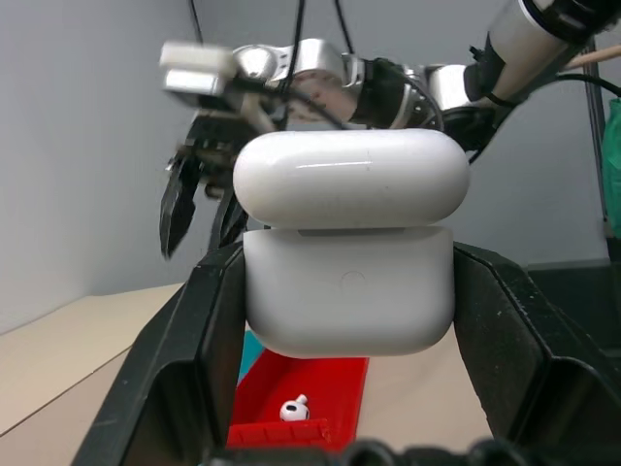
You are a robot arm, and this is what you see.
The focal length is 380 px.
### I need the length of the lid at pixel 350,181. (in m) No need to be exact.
around 0.05 metres

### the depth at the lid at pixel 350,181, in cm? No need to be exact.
around 8 centimetres

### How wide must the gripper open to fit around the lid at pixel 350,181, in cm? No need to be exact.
around 2 centimetres

